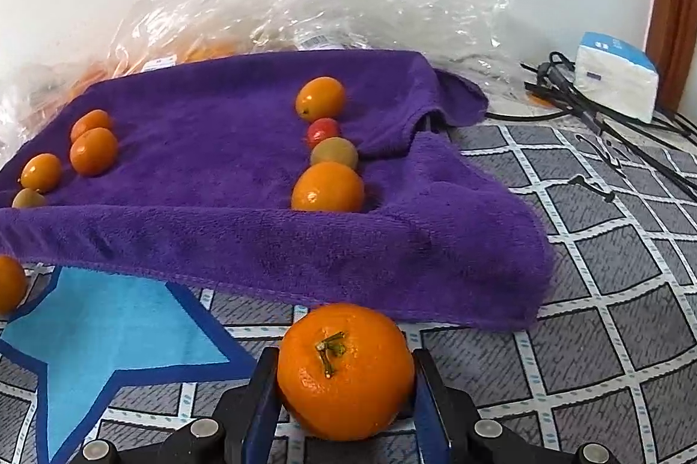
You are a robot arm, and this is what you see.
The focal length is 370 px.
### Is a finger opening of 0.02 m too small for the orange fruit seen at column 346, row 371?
yep

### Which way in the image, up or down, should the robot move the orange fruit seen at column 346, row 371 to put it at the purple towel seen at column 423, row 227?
up

